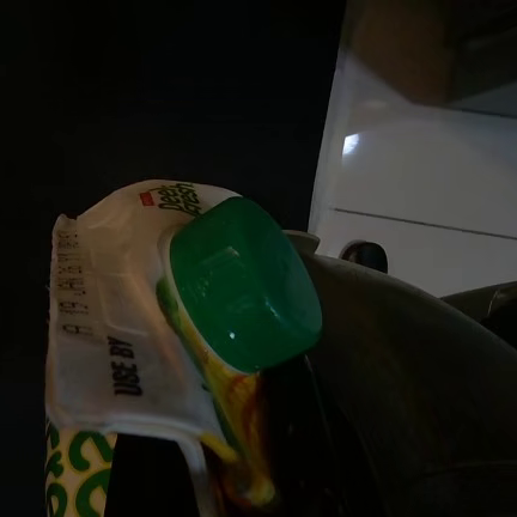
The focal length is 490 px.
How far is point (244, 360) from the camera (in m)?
0.072
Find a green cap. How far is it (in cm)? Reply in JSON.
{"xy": [239, 275], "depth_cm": 6.9}
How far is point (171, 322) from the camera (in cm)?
7.5
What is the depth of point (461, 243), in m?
0.597
